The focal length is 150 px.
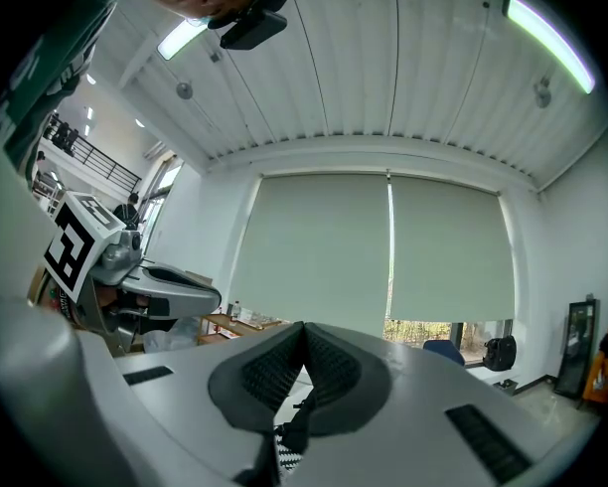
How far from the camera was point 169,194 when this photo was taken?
2706 millimetres

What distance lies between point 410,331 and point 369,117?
2.442m

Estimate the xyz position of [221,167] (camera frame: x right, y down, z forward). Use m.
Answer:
(-1.453, -1.341, 2.304)

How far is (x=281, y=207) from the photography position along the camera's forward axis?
195.6 centimetres

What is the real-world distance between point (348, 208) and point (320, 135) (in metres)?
1.082

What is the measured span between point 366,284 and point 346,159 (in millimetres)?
1535

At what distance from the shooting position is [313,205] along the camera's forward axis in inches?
72.49

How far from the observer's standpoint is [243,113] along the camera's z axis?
5.029 ft

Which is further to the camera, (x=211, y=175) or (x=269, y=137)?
(x=211, y=175)

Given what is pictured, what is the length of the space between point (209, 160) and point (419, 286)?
12.134ft

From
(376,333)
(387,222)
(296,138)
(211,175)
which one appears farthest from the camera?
(211,175)

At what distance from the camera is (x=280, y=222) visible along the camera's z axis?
188.3 cm

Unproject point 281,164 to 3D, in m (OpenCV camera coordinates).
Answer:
(-0.319, -1.134, 2.017)

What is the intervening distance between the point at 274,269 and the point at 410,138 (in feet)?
7.732

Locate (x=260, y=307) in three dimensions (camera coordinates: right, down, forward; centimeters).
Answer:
(-48.9, 72.5, 159.7)

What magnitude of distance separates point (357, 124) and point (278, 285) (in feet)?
7.023

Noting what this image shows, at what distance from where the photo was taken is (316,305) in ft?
4.784

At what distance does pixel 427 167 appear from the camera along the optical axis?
146.0cm

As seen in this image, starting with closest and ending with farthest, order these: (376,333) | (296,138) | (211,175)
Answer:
(376,333) → (296,138) → (211,175)

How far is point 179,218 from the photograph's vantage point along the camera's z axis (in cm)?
225.1

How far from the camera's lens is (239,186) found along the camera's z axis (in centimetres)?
201.7

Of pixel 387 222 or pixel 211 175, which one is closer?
pixel 387 222
